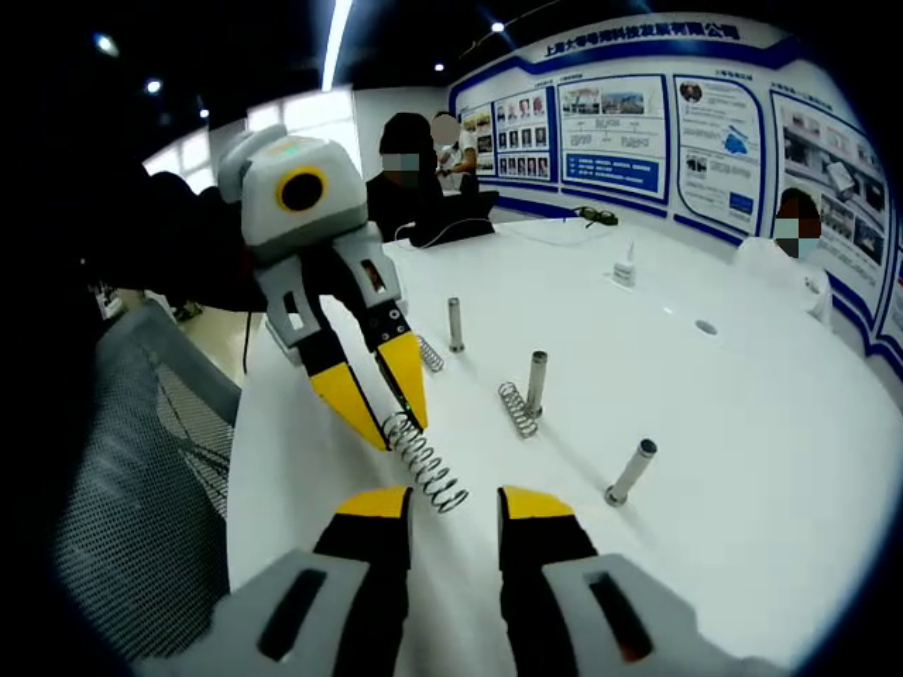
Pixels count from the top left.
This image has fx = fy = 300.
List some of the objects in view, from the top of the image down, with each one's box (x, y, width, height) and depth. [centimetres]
- black laptop: [409, 192, 90, 56]; 67.8 cm
- black glasses: [574, 206, 44, 21]; 91.2 cm
- small white bottle: [612, 241, 23, 47]; 42.5 cm
- silver metal pin: [447, 298, 17, 55]; 30.4 cm
- silver metal pin: [526, 351, 21, 68]; 20.1 cm
- silver metal pin: [604, 439, 53, 67]; 15.3 cm

